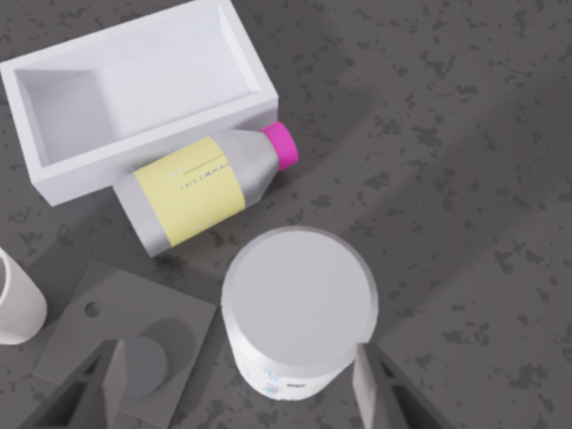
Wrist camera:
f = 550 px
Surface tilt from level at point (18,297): 86°
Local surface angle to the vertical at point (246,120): 0°
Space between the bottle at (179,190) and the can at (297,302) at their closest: 0.052 m
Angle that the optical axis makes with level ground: 67°
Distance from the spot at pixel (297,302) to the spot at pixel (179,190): 0.127 m
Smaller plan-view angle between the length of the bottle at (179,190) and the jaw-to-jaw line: 30°
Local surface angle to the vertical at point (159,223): 44°
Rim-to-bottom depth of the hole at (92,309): 0.003 m
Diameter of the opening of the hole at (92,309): 0.010 m
